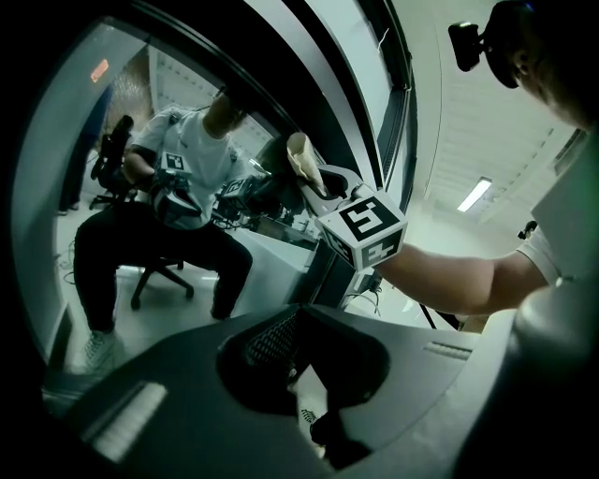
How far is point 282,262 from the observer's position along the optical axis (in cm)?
72.0

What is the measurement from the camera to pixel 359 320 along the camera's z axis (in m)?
0.072

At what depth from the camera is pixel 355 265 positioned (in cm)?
16.3

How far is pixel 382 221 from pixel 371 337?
11.7 cm

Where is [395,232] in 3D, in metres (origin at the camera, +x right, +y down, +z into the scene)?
(0.098, -0.005, 0.129)

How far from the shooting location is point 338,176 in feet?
0.739

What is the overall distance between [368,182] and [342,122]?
21.0 cm

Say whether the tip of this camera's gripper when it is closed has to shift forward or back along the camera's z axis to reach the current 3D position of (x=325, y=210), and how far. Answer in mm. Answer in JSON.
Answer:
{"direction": "forward", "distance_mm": 100}

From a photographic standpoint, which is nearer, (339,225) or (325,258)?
(339,225)

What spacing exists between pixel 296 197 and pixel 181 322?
0.929 meters

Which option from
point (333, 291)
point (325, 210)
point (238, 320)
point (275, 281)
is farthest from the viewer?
point (275, 281)

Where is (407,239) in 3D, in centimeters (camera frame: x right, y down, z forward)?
(207.8, 3.0, 233.9)

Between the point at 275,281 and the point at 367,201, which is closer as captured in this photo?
the point at 367,201

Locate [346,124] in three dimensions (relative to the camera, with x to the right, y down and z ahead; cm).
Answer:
(8.4, -20.1, 20.6)

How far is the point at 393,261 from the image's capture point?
0.697 ft

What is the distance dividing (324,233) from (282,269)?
0.560 metres

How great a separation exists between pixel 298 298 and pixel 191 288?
793mm

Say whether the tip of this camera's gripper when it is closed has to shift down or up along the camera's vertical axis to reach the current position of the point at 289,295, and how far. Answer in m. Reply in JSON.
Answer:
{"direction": "down", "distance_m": 0.227}

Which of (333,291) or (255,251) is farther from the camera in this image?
(255,251)

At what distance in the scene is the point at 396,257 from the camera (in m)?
0.210

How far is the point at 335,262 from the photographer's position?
56.1 cm

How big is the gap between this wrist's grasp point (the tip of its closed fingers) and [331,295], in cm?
48.4

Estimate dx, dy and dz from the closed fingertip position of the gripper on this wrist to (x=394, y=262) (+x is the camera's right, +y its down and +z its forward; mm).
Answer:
(153, -11, 102)

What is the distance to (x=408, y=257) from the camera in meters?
0.205

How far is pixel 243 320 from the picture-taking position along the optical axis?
0.072m

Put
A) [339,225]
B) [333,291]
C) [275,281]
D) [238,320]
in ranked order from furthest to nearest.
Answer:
[275,281] → [333,291] → [339,225] → [238,320]

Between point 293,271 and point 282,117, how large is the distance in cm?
60.2
